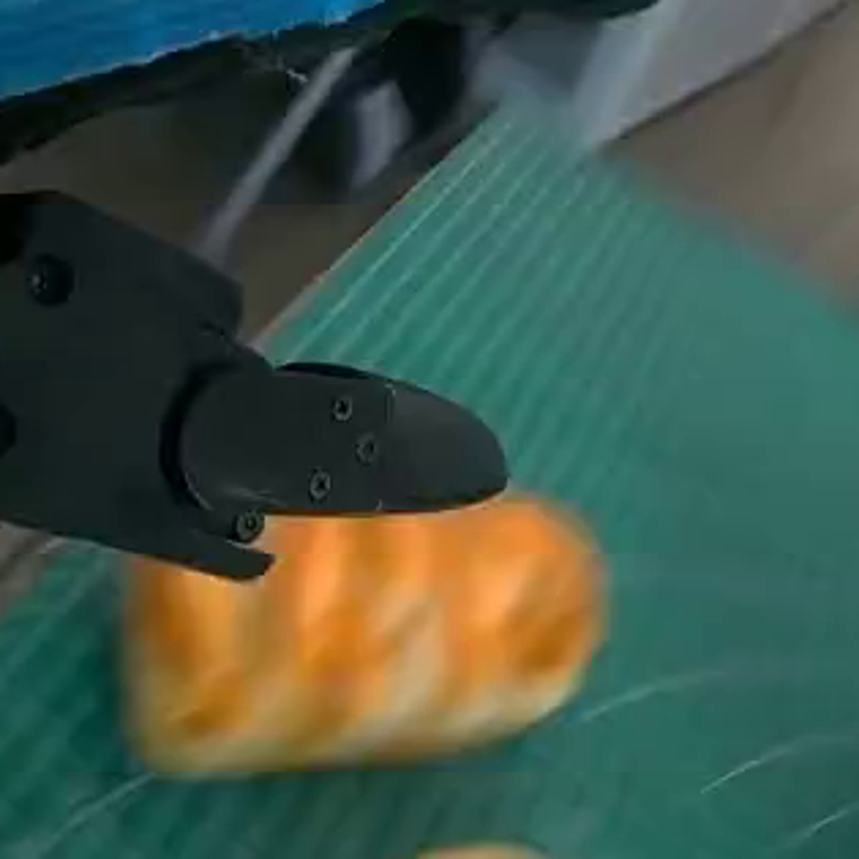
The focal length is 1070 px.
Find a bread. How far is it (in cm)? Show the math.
Location: (402, 634)
Edges: (125, 662), (600, 612)
Apparent span = √((600 − 125)² + (662 − 612)²) = 478 px
Real span ≈ 10.6 cm
Depth = focal length × real span ÷ apparent span = 1070 × 10.6 ÷ 478 = 23.7 cm
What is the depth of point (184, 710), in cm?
21.6
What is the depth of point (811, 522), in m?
0.353
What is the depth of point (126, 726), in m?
0.238
